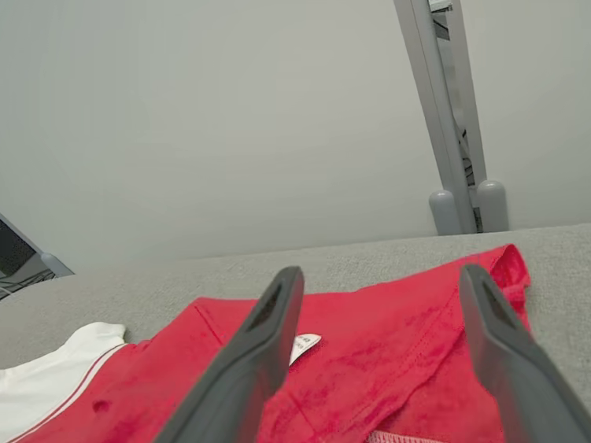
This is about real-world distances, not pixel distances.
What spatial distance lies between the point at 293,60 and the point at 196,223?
15.32 inches

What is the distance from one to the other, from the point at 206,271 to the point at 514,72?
0.408 meters

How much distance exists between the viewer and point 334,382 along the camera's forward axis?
20.1 centimetres

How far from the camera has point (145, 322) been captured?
0.379 m

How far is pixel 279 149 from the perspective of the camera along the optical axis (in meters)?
0.598

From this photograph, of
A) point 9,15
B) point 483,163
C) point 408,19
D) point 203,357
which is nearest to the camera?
point 203,357

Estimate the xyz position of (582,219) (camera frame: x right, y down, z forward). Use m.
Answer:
(0.409, -0.002, 0.489)

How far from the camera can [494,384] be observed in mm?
75

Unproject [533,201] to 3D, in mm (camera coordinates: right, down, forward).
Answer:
(338, -28, 504)

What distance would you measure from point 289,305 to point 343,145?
18.93 inches

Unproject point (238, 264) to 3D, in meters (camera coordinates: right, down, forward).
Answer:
(-0.054, 0.043, 0.407)

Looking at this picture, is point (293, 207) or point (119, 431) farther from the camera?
point (293, 207)

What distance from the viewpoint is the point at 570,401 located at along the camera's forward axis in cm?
5.8

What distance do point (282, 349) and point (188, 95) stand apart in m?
0.564

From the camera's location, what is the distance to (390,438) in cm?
17.4

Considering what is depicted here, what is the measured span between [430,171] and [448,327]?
36.7 cm

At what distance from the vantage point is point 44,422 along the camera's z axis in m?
0.304

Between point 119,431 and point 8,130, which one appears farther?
point 8,130

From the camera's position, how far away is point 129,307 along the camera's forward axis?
0.418 metres

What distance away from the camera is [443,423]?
170mm

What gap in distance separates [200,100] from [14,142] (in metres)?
0.411

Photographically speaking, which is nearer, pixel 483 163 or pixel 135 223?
pixel 483 163

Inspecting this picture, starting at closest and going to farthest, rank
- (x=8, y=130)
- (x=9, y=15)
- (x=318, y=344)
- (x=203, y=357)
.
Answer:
(x=318, y=344)
(x=203, y=357)
(x=9, y=15)
(x=8, y=130)
